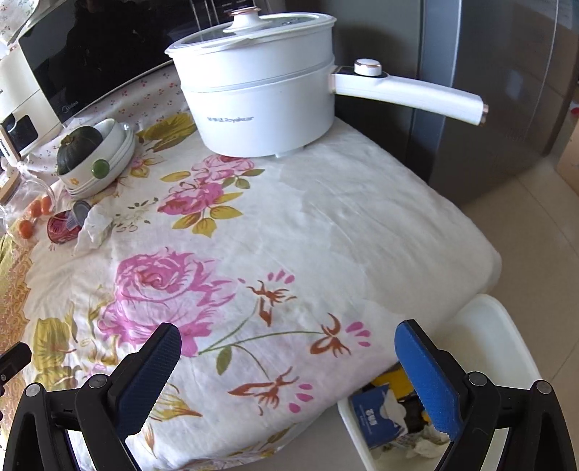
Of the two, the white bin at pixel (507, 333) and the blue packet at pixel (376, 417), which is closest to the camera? The white bin
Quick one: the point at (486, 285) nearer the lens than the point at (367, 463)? No
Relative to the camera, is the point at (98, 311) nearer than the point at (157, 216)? Yes
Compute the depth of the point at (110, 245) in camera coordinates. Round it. Approx. 12 inches
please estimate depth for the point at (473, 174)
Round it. Approx. 19 inches
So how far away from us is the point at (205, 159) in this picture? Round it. Approx. 15 inches
